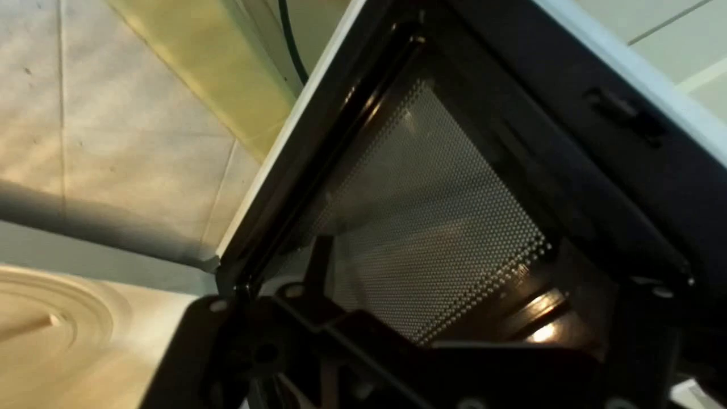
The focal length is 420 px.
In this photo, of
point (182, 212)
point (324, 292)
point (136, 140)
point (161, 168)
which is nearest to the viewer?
point (324, 292)

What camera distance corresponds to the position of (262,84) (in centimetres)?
28.6

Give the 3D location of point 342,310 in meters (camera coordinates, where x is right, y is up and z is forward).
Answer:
(-0.006, -0.026, 0.104)

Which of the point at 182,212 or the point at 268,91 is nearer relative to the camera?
the point at 268,91

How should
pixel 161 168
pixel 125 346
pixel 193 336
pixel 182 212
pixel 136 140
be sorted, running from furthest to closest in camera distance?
pixel 125 346 → pixel 182 212 → pixel 161 168 → pixel 136 140 → pixel 193 336

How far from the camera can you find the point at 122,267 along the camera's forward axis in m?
0.337

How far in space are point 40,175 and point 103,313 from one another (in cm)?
12.9

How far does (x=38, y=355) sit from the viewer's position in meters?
0.351

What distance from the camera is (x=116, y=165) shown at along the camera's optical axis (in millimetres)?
294

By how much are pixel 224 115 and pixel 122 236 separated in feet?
0.502

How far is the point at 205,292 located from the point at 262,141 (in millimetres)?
173

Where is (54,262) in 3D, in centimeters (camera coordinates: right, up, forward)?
(-21.5, -3.9, 28.7)

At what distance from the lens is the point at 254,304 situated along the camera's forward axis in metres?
0.118

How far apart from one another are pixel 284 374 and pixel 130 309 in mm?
307

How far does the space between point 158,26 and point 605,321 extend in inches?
9.87

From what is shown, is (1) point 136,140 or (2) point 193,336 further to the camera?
(1) point 136,140

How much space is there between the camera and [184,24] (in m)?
0.233

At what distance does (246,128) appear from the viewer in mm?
312

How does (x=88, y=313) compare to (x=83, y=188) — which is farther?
(x=88, y=313)

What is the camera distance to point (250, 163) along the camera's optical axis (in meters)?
0.345

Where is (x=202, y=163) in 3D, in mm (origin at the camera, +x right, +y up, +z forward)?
(-128, 33, 324)

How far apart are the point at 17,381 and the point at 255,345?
398 millimetres

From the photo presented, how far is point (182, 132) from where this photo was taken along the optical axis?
0.292m
